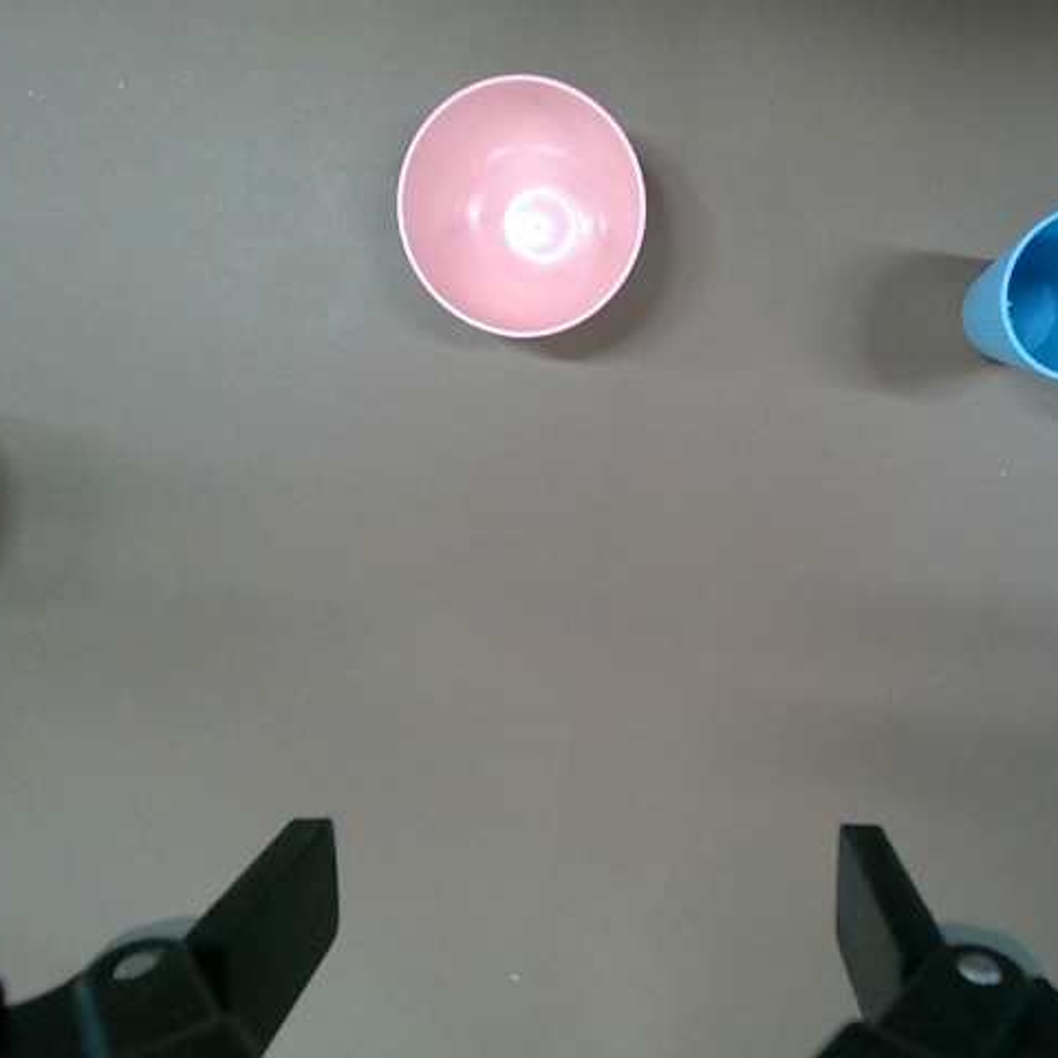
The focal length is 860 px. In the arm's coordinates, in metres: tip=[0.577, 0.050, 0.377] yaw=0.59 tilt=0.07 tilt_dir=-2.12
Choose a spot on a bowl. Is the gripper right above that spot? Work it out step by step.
Bowl: at (521, 197)
Where the gripper would land: (663, 541)
Offset right in the picture ≈ -0.081 m
Offset up in the picture ≈ 0.207 m
Picture right, in the arm's axes = (cos(yaw), sin(yaw)) = (cos(0.59), sin(0.59)) = (0.831, 0.556)
Picture up, in the arm's axes = (-sin(yaw), cos(yaw)) = (-0.556, 0.831)
Move = offset right * picture right + offset up * picture up = -0.081 * (0.831, 0.556) + 0.207 * (-0.556, 0.831) = (-0.182, 0.127) m
Target = tip + move = (0.577, 0.050) + (-0.182, 0.127) = (0.395, 0.177) m
Length of the move = sqrt((-0.182)^2 + 0.127^2) = 0.222 m
Lined up (within 0.02 m)? 0.222 >= 0.02, so no
